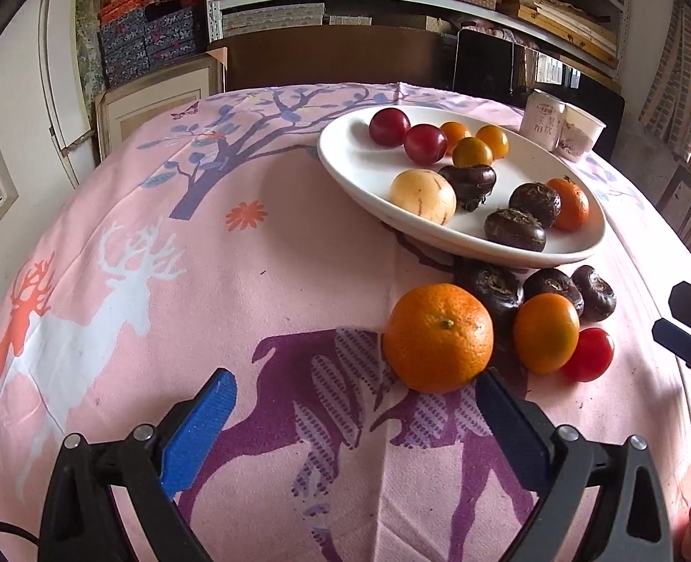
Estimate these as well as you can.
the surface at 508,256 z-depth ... 0.131 metres
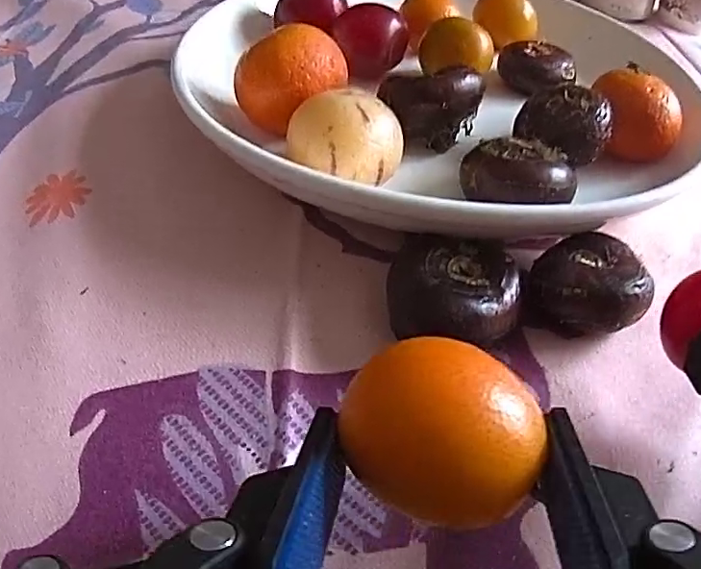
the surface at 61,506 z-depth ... 0.140 metres
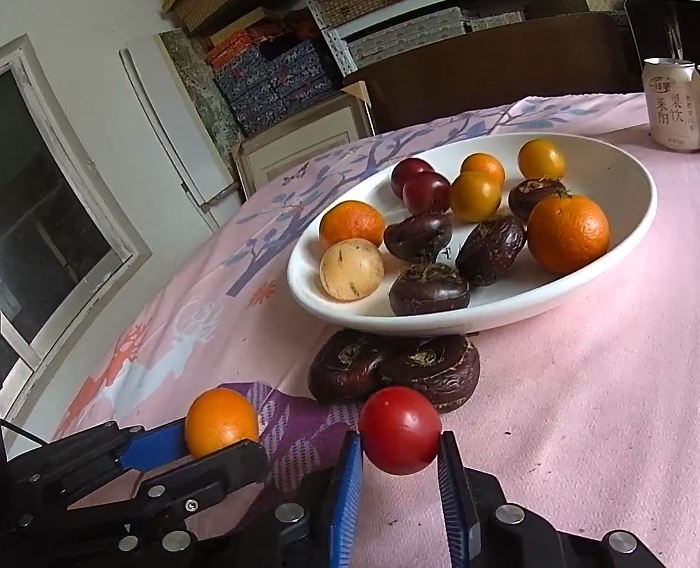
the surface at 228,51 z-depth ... 1.343 metres
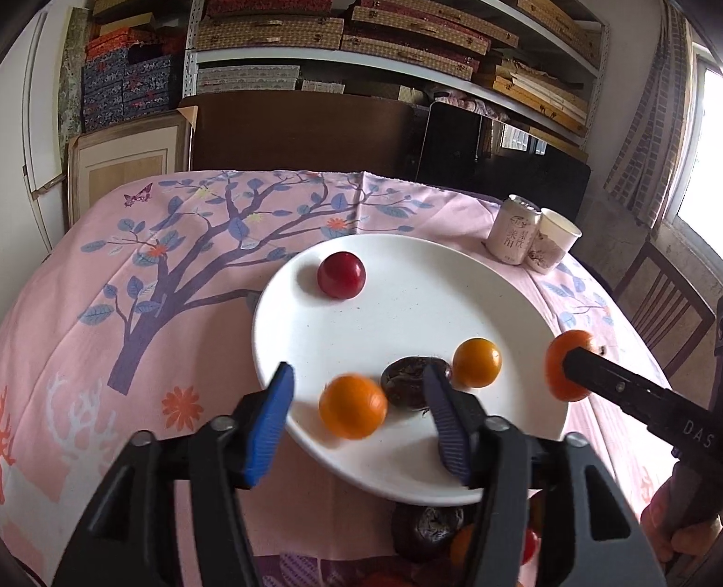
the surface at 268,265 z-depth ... 0.279 metres
